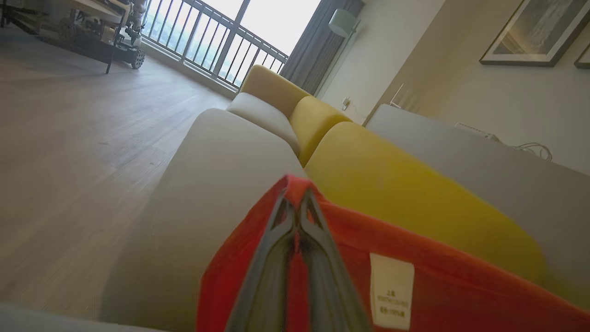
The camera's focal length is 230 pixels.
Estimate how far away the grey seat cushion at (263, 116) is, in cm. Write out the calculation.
Real span ≈ 57.8 cm
Edge pixels: (234, 98), (297, 138)
Span in the image = √((297 - 234)² + (138 - 98)²) = 75 px
Distance = focal length × real span / span in the image = 230 × 57.8 / 75 = 177.3 cm
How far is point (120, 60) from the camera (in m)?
1.945
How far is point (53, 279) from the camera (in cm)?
50.2
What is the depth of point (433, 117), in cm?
137.8
